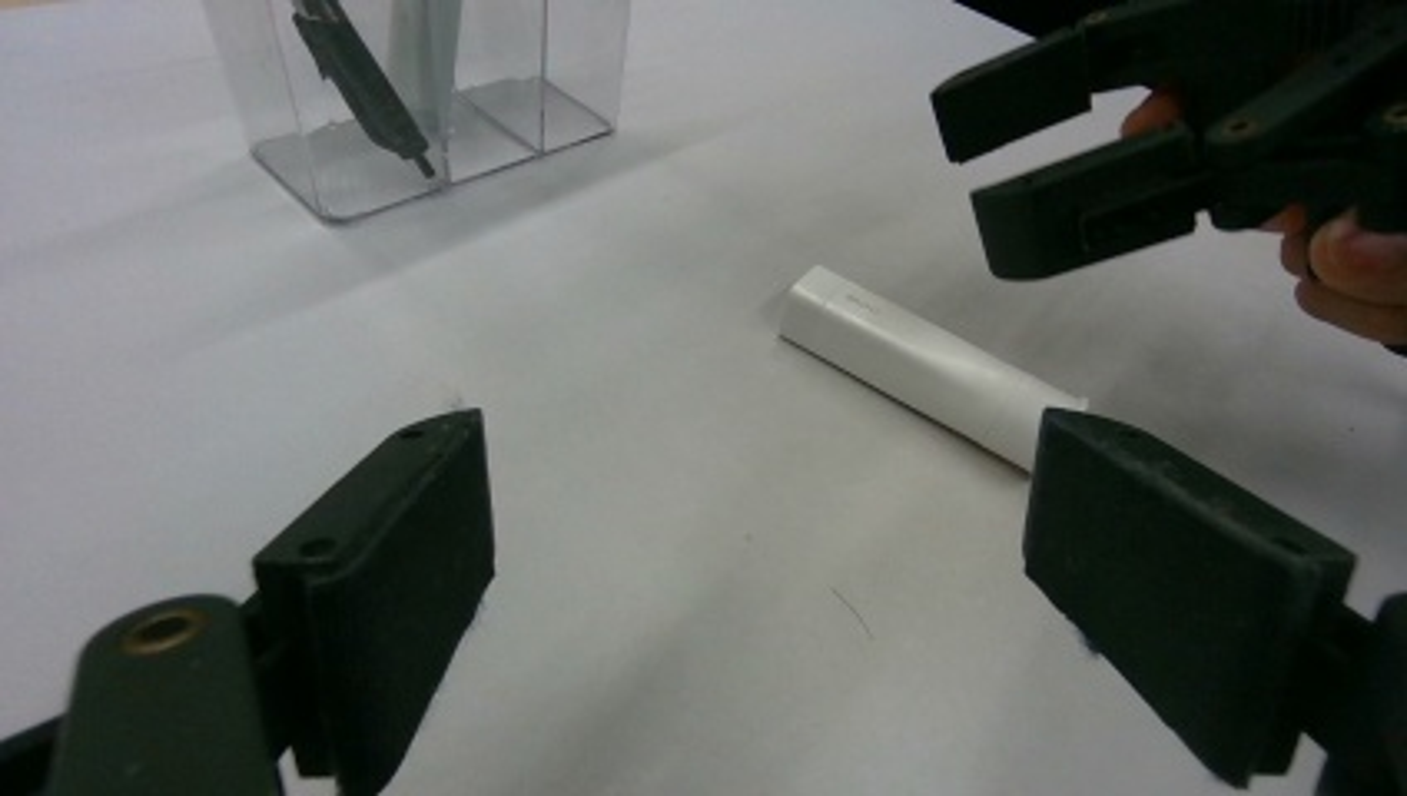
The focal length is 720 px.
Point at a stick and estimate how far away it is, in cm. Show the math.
Pixel: (927, 366)
Edge pixels: (908, 406), (946, 332)
Size in the image = √((946 − 908)² + (406 − 332)²) = 83 px
Physical size ≈ 2.4 cm
Depth = focal length × physical size ÷ size in the image = 720 × 2.4 ÷ 83 = 20.8 cm
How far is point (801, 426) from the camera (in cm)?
20.8
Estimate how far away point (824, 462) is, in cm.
20.0
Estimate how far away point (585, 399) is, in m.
0.201
